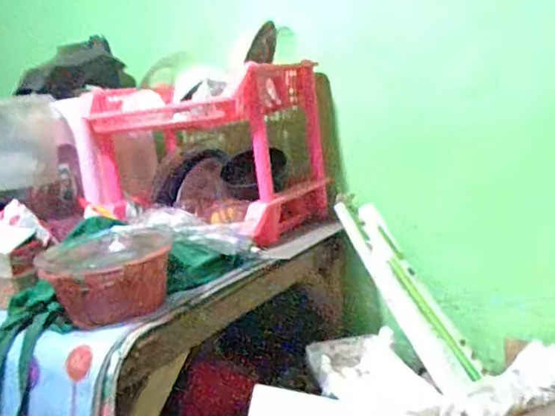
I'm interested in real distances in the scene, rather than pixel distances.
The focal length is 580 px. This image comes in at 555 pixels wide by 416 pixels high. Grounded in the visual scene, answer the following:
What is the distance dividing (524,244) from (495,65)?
0.382 metres

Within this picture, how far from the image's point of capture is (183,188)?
131.6 centimetres

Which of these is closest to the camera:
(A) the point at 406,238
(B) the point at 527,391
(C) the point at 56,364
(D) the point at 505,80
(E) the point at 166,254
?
(C) the point at 56,364

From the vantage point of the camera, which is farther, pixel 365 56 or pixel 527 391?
pixel 365 56

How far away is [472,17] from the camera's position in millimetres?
1235

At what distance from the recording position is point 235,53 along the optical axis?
1061mm

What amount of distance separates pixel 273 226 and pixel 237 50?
34.3cm

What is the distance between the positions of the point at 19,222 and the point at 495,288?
0.982 meters

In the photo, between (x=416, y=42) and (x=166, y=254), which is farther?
(x=416, y=42)

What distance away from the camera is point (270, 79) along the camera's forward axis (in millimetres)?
1229

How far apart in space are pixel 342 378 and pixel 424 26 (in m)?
0.793

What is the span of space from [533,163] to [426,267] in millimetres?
318

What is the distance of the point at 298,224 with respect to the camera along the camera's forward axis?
119.5cm

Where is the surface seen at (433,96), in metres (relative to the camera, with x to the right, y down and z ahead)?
(0.342, -0.244, 1.274)

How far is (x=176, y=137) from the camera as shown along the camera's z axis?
4.823 feet

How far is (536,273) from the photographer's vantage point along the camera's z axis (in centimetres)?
122.5

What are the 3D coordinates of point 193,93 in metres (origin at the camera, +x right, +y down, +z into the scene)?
(-0.169, -0.229, 1.149)

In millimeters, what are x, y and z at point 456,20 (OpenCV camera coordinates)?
(386, -405, 1254)

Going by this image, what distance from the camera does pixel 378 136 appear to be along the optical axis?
51.67 inches

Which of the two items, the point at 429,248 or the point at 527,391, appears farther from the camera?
the point at 429,248

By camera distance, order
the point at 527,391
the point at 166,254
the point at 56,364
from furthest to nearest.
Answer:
the point at 527,391 > the point at 166,254 > the point at 56,364

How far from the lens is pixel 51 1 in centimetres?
144.7

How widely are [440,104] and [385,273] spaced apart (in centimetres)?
39.5
